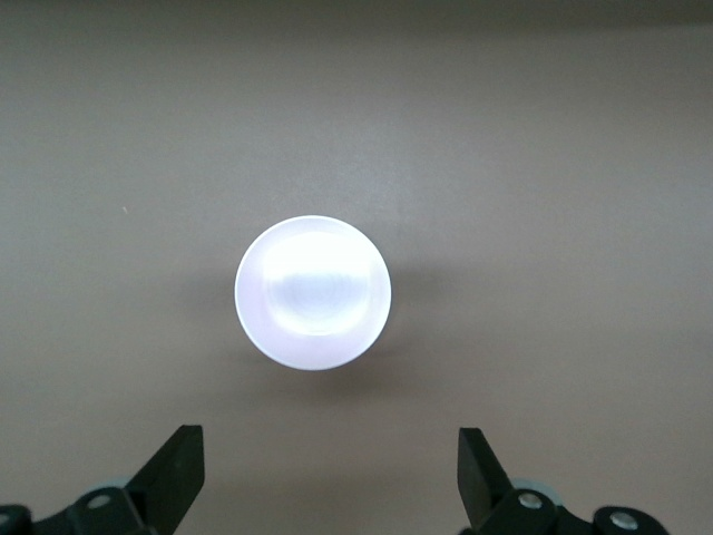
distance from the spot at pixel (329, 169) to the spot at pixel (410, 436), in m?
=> 0.245
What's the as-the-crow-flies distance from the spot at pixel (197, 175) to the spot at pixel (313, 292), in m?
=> 0.138
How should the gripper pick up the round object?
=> Center the fingers on either side of it and close them gently, so it isn't crushed or knocked away.
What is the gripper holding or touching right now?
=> It doesn't appear to be holding or touching anything, as its fingers are open and there is nothing between them.
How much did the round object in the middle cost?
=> The photo can't show what it cost, so I can't tell.
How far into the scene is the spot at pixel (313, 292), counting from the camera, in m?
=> 0.373
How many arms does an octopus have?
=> Eight arms
